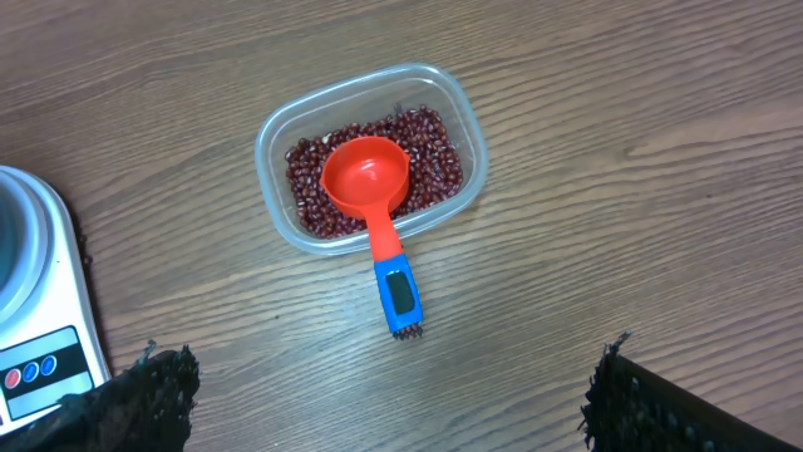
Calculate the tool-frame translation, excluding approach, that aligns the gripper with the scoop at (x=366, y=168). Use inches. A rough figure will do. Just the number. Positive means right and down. -1, 1
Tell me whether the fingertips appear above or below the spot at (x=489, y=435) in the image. above
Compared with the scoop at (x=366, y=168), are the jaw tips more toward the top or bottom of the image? bottom
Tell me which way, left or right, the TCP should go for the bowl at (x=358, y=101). left
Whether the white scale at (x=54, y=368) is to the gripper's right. no
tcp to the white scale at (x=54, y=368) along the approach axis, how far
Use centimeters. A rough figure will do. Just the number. 17
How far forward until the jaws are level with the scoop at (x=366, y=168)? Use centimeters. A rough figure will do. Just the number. 24
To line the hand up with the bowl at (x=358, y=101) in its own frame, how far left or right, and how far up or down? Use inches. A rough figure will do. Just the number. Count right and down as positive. -1, -1
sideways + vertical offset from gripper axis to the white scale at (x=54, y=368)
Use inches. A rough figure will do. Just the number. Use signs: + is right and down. -11, 7
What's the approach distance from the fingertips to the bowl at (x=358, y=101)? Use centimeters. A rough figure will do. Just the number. 25
